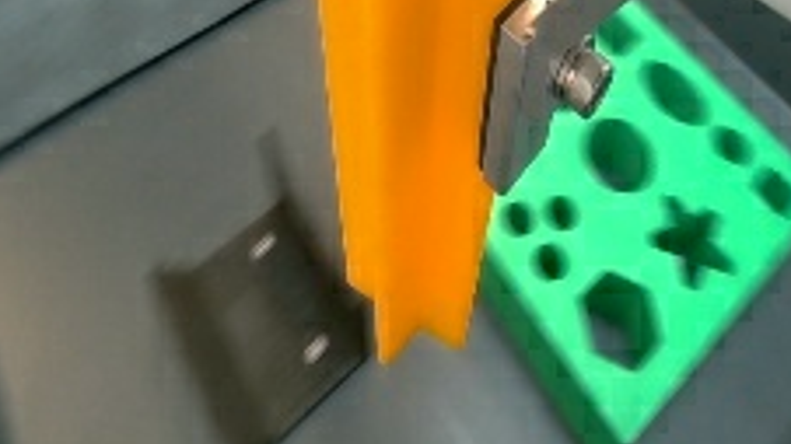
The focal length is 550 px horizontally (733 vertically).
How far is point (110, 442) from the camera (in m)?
0.359
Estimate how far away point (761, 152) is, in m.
0.411
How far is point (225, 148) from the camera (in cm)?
46.2
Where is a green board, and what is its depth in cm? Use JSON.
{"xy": [638, 232], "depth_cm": 37.8}
